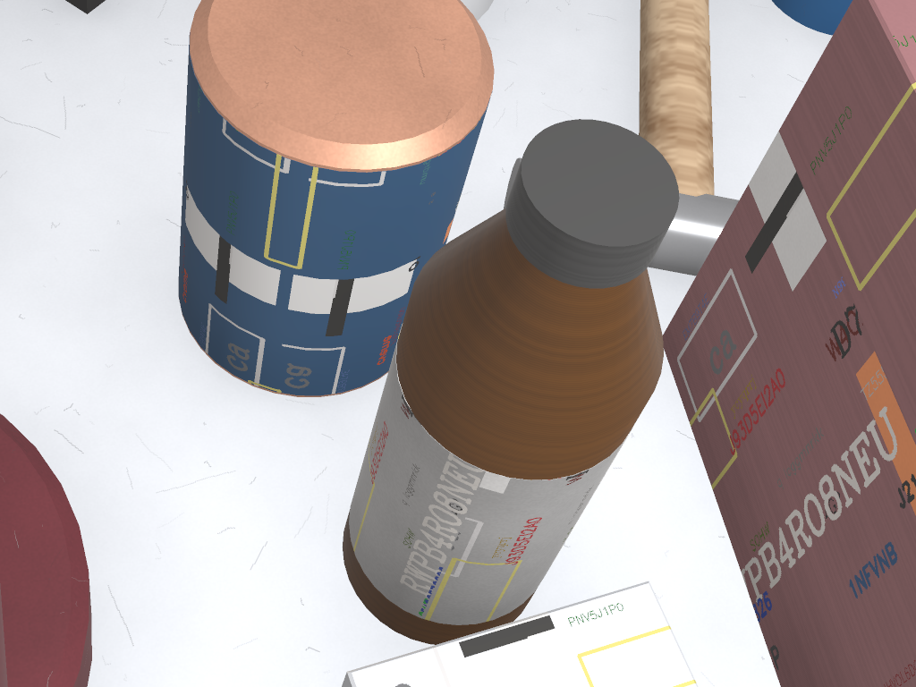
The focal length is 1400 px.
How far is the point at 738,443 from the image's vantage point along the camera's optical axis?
396mm

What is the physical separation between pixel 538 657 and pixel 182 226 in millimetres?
149

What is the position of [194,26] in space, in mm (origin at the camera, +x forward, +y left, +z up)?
(332, 63, 75)

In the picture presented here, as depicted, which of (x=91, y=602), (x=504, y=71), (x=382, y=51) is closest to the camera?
(x=382, y=51)

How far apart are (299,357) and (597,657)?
0.11 meters

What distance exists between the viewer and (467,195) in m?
0.46

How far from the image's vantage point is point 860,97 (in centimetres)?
32.4

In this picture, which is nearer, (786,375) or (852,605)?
(852,605)

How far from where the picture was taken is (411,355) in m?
0.29

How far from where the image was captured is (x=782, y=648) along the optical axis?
38.2 centimetres

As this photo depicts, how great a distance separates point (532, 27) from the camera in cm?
51.0

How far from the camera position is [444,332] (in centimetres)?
28.0

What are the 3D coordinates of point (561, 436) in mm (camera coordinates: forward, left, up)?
(281, -21, -19)

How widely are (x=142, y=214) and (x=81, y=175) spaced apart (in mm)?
24

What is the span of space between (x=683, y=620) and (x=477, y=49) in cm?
16.8

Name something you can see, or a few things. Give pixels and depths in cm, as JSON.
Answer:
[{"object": "can", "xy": [321, 178], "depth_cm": 32.1}]

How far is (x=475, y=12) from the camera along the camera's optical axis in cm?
49.9

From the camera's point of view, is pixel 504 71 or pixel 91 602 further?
pixel 504 71
